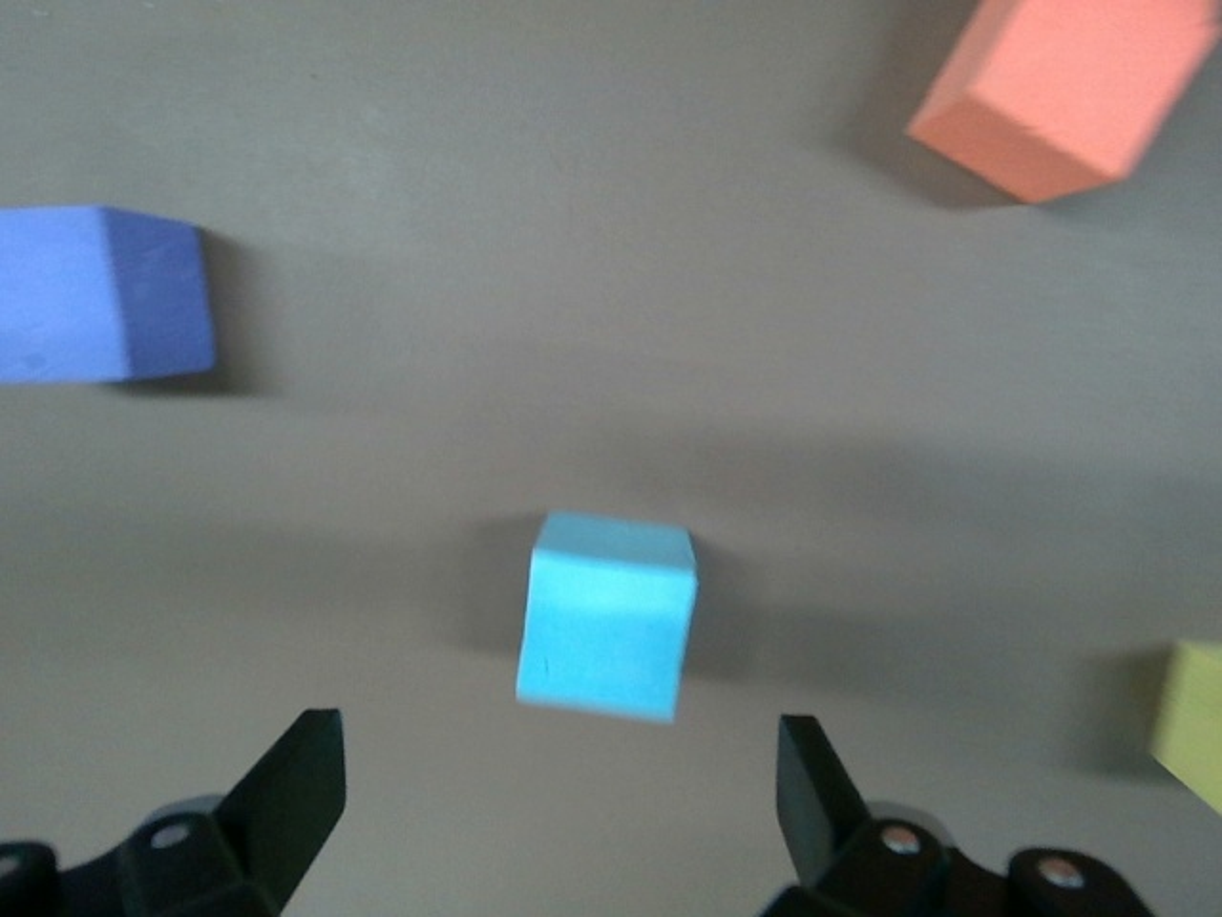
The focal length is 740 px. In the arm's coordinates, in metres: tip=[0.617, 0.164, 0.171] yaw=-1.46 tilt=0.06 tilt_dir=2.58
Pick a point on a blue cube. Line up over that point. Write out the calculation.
Blue cube: at (613, 581)
Where the gripper would land: (596, 569)
Error right in the picture: about 0.007 m
Error up in the picture: about -0.005 m
Picture right, in the arm's axes = (cos(yaw), sin(yaw)) = (cos(-1.46), sin(-1.46)) = (0.111, -0.994)
Picture up, in the arm's axes = (-sin(yaw), cos(yaw)) = (0.994, 0.111)
Move = error right * picture right + error up * picture up = 0.007 * (0.111, -0.994) + (-0.005) * (0.994, 0.111) = (-0.004, -0.008) m
New position = tip + move = (0.617, 0.164) + (-0.004, -0.008) = (0.613, 0.156) m
Length of the move = sqrt((-0.004)^2 + (-0.008)^2) = 0.009 m
Already lined up (within 0.02 m)? 0.009 < 0.02, so yes
